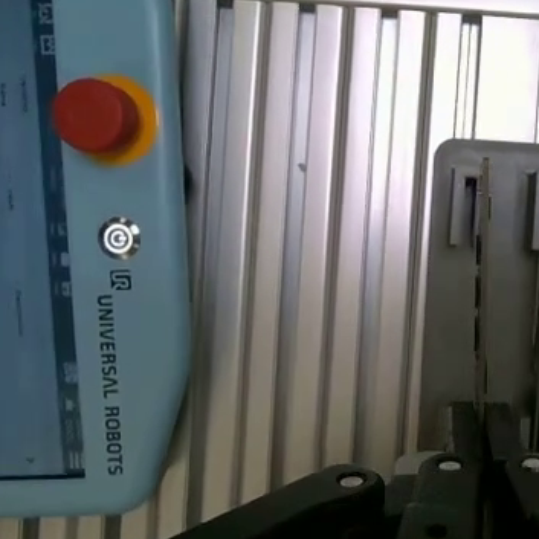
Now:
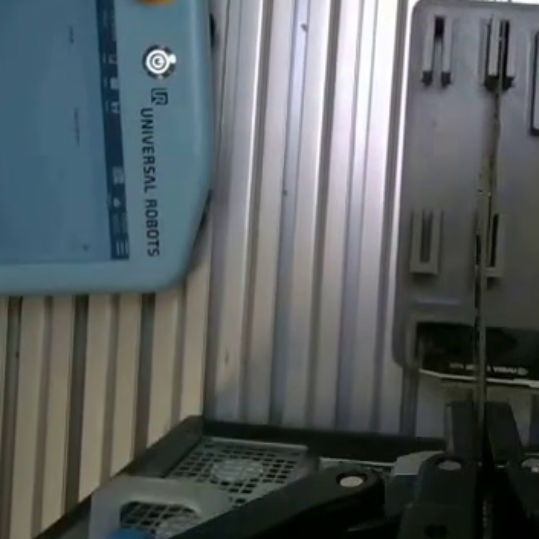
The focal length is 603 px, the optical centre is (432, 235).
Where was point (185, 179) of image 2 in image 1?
[154, 380]
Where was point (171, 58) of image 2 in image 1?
[135, 233]
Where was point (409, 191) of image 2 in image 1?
[432, 376]
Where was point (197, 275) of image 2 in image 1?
[173, 474]
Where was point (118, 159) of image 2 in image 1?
[70, 353]
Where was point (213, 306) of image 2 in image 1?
[192, 508]
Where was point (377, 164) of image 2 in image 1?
[392, 338]
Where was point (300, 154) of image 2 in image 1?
[297, 327]
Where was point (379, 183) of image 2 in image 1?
[394, 362]
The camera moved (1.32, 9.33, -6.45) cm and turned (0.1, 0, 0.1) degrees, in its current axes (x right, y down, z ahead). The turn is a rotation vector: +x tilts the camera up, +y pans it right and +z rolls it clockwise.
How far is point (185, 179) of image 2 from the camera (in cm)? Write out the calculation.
Same point in image 1: (154, 380)
Lens distortion: small
Without the rotation = (154, 380) rotated by (-0.1, 0, -0.1) degrees = (154, 382)
Parallax in y = 382 − 179 = 203 px
Pixels from centre = 382 − 235 = 147 px
Depth = (focal length × move down − pixels from centre × move ahead) ÷ parallax = (603 × 9.33 − 147 × (-6.45)) ÷ 203 = (5625.99 − (-948.15)) ÷ 203 = 6574.14 ÷ 203 = 32.4 cm
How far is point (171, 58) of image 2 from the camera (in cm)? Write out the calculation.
Same point in image 1: (135, 233)
Lens distortion: small
Without the rotation = (135, 233) rotated by (-0.1, 0, -0.1) degrees = (135, 235)
Parallax in y = 235 − 58 = 177 px
Pixels from centre = 235 − 235 = 0 px
Depth = (focal length × move down − pixels from centre × move ahead) ÷ parallax = (603 × 9.33 − 0 × (-6.45)) ÷ 177 = (5625.99 − 0) ÷ 177 = 5625.99 ÷ 177 = 31.8 cm
